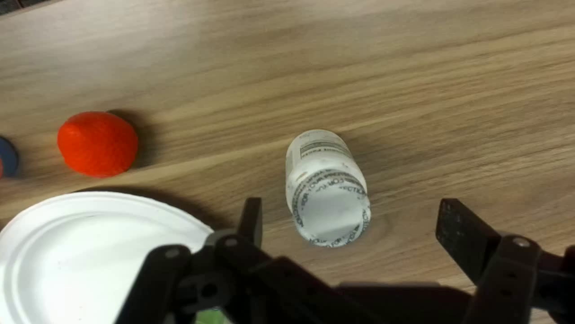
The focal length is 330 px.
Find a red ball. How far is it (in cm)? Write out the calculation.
Pixel: (96, 144)
Endpoints: (97, 111), (97, 177)
Span in pixels = 177 - 111 = 66 px
Real span ≈ 4.1 cm
Depth = focal length · real span / span in pixels = 330 · 4.1 / 66 = 20.5 cm
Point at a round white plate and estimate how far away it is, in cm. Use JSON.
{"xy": [112, 224], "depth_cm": 25.6}
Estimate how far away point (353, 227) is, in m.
0.169
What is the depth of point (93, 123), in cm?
19.7
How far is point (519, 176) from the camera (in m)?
0.251
